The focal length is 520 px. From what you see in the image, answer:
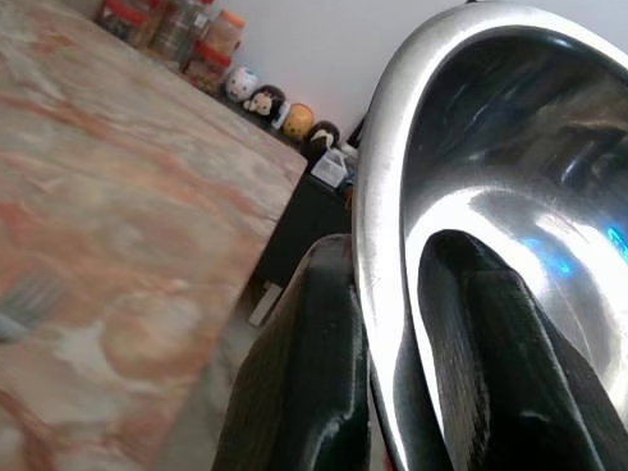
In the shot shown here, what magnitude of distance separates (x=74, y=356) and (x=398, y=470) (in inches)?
11.55

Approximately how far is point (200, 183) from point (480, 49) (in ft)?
1.729

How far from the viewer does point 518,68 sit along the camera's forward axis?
0.135 m

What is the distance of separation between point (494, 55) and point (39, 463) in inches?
10.36

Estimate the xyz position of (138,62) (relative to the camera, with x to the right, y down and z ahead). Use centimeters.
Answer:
(-29.6, -29.4, 89.5)

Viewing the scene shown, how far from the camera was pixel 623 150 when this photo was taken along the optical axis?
16.5 cm

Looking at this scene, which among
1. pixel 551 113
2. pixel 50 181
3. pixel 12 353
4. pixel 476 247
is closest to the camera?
pixel 476 247

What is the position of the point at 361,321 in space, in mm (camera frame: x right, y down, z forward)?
(6, 11, 69)

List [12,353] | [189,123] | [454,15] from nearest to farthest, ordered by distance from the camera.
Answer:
[454,15]
[12,353]
[189,123]

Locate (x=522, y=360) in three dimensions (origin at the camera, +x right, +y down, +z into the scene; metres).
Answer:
(0.025, 0.015, 0.061)

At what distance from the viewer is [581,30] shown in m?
0.143

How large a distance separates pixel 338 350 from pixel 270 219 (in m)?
0.588

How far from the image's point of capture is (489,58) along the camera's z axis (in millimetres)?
126

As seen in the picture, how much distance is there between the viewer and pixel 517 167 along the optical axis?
0.162 meters

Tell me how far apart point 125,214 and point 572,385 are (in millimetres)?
457

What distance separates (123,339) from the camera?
346 millimetres

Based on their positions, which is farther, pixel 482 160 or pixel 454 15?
pixel 482 160

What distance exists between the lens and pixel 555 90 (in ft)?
0.484

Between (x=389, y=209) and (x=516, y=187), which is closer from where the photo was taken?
(x=389, y=209)

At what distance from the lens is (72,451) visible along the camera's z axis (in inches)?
10.54

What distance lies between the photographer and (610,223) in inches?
6.89

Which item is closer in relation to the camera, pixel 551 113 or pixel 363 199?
pixel 363 199
